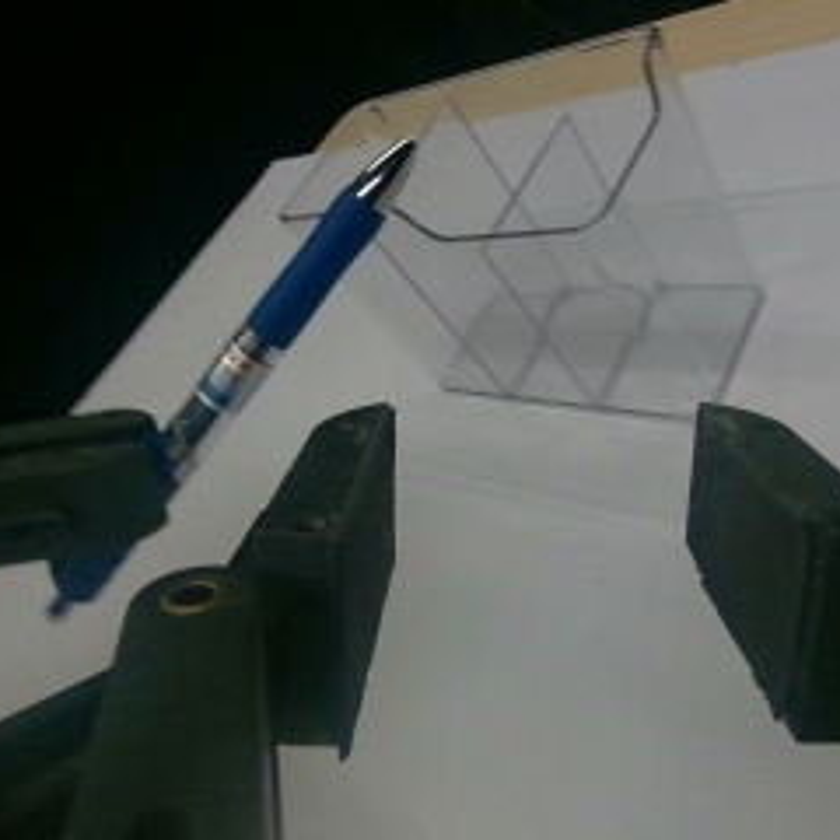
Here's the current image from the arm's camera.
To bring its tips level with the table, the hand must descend 11.3 cm.
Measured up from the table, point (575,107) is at 8.3 cm.
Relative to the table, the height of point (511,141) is 7.7 cm.
